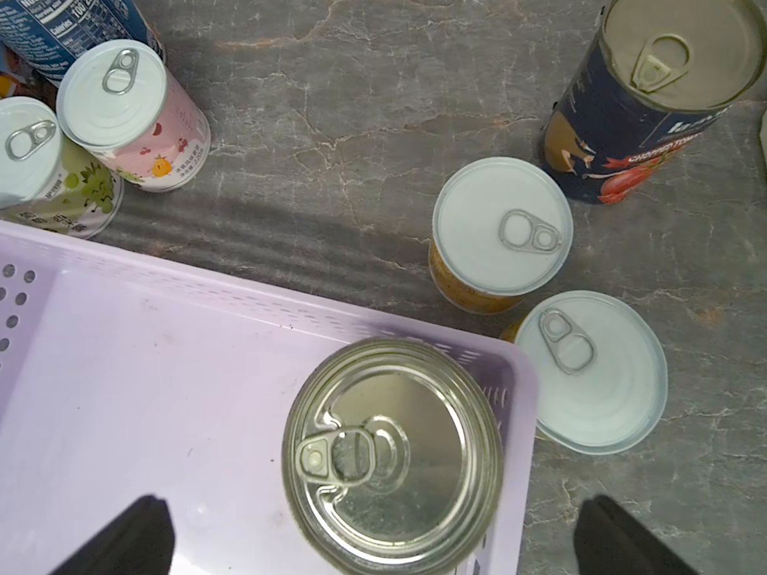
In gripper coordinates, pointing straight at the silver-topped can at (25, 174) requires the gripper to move up.
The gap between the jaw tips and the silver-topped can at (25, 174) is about 29.3 cm.
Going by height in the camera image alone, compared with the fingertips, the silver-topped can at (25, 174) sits higher.
